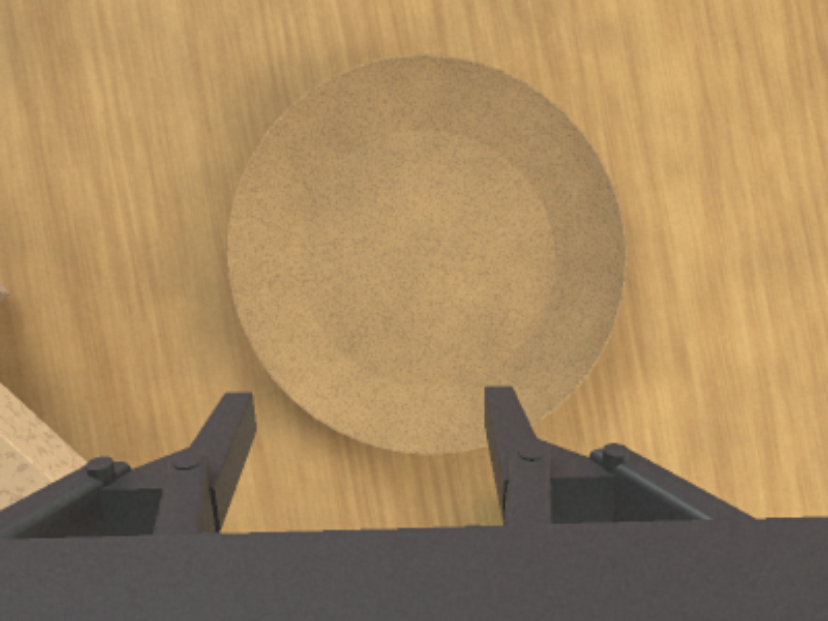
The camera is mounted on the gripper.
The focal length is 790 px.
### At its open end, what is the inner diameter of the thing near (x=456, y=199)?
roughly 193 millimeters

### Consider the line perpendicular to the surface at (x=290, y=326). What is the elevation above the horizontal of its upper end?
roughly 67°

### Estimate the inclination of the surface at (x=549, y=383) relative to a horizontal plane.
roughly 27°

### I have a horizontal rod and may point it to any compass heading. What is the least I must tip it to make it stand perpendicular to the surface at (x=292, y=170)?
roughly 66°

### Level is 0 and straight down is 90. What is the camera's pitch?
roughly 83°

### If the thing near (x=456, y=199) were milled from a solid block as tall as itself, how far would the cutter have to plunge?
roughly 15 millimeters

